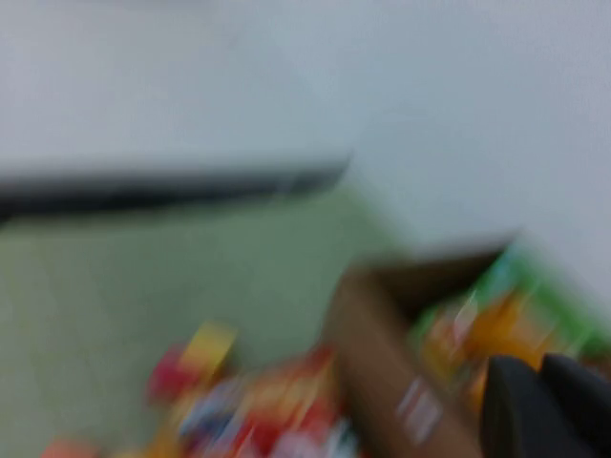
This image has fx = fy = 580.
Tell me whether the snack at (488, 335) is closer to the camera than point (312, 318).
yes

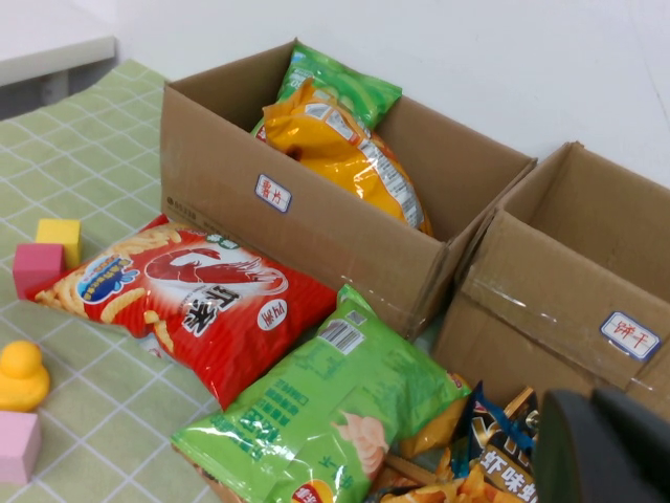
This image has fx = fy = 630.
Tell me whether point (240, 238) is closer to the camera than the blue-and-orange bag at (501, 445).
no

